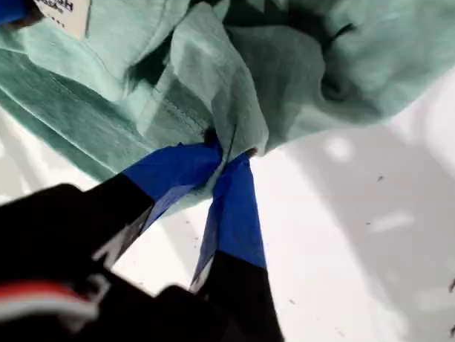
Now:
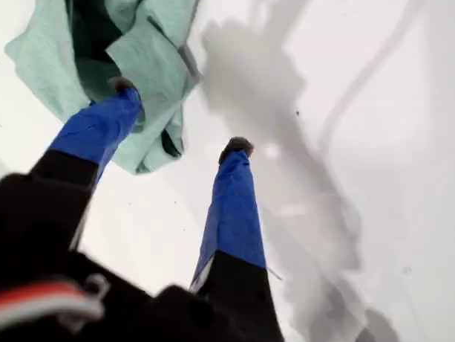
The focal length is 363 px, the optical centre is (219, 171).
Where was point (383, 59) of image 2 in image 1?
out of view
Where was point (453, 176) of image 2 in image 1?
out of view
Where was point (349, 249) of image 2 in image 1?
out of view
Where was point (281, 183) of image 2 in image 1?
out of view
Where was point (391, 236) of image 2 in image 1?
out of view
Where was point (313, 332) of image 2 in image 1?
out of view
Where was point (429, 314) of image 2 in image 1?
out of view
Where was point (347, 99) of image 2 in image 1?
out of view
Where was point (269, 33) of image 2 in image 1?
out of view
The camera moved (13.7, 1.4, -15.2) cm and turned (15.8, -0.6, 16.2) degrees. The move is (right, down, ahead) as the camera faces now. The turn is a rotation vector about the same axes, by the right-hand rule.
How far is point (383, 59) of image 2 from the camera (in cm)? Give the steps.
Match in image 1: out of view, so can't triangulate
Estimated depth ≈ 23.0 cm
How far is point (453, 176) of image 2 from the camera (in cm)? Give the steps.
Match in image 1: out of view, so can't triangulate
Estimated depth ≈ 24.0 cm
